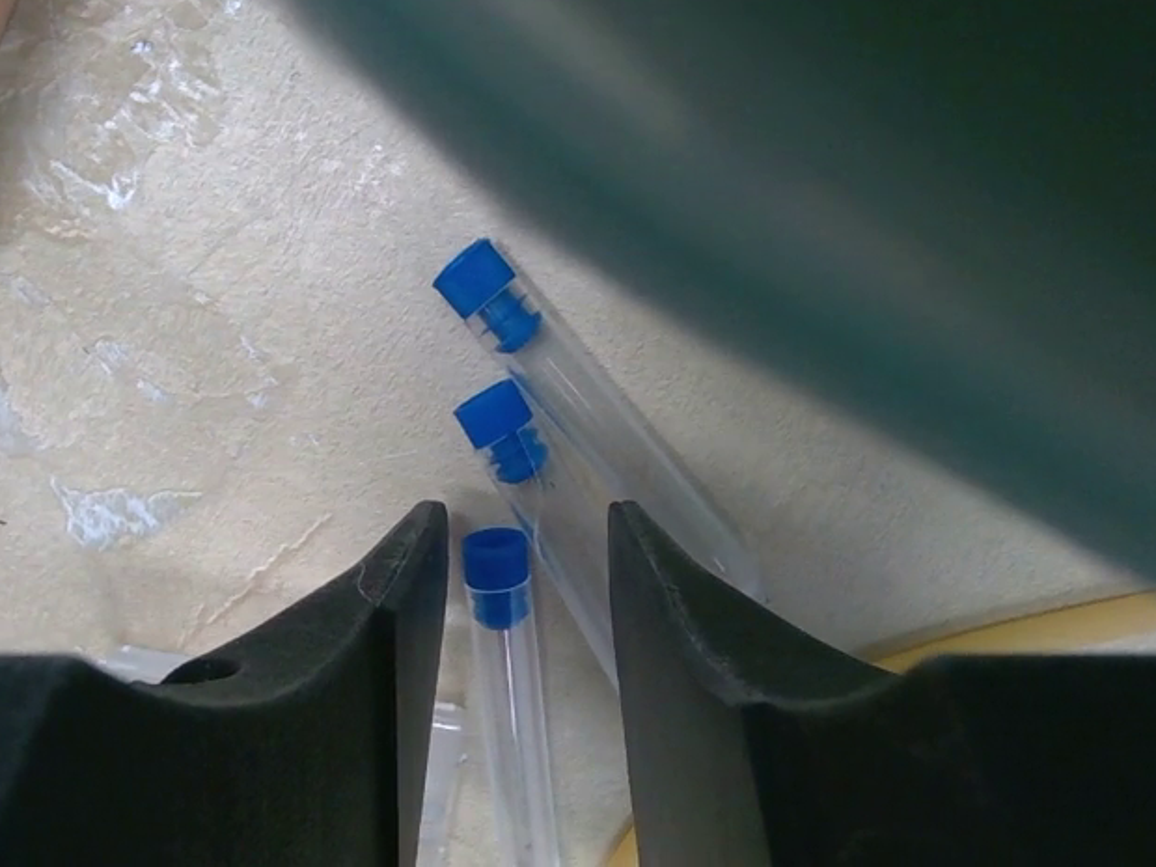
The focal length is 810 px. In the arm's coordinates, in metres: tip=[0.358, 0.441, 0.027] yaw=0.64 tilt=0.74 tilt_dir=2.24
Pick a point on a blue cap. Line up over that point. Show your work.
Blue cap: pixel (495, 549)
Where the gripper would land: (528, 502)
Gap right in the image ≈ -0.006 m
Gap up in the image ≈ -0.005 m
Image right, in the arm's axes = (cos(yaw), sin(yaw)) = (cos(0.64), sin(0.64)) = (0.802, 0.597)
Image up, in the arm's axes = (-sin(yaw), cos(yaw)) = (-0.597, 0.802)
Move = gap right * image right + gap up * image up = -0.006 * (0.802, 0.597) + (-0.005) * (-0.597, 0.802) = (-0.002, -0.008) m
Goal = tip + move = (0.358, 0.441) + (-0.002, -0.008) = (0.356, 0.433) m
Distance to move = sqrt((-0.002)^2 + (-0.008)^2) = 0.008 m
Lined up to begin with (within 0.02 m)? 0.008 < 0.02, so yes
